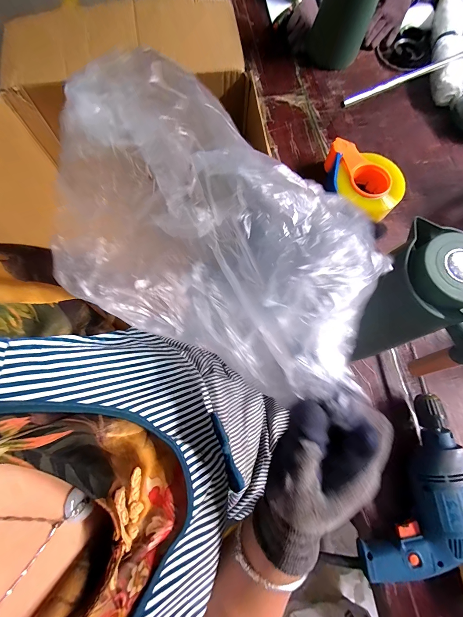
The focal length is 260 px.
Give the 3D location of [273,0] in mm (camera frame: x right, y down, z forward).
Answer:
(117, -863, 736)

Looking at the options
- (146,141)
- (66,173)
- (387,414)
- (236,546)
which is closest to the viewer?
(146,141)

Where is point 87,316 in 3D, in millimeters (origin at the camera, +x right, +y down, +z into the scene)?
(-119, 7, 217)

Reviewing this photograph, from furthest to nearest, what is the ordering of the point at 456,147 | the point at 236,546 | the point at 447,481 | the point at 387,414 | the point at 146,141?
the point at 456,147, the point at 387,414, the point at 447,481, the point at 236,546, the point at 146,141

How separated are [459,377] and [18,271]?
0.648m

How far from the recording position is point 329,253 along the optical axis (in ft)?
0.485

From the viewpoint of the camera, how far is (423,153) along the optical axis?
2.034 ft

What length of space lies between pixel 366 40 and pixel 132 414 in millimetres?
1032

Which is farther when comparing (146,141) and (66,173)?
(66,173)

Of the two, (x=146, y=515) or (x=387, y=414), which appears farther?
(x=387, y=414)

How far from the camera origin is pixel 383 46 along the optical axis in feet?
2.322

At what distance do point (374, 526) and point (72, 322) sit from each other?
50.6 centimetres

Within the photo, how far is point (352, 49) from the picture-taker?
26.02 inches

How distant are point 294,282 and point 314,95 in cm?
74.9

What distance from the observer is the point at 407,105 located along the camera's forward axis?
0.654 metres

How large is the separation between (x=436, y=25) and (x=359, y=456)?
1115mm

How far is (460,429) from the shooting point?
1.470 ft

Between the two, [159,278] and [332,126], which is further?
[332,126]

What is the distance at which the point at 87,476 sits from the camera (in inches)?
6.01

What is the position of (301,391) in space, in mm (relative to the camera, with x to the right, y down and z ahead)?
(45, 53, 167)

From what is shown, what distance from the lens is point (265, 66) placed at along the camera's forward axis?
68.4 cm

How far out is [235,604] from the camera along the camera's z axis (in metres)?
0.230

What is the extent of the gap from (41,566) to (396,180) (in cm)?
69.0
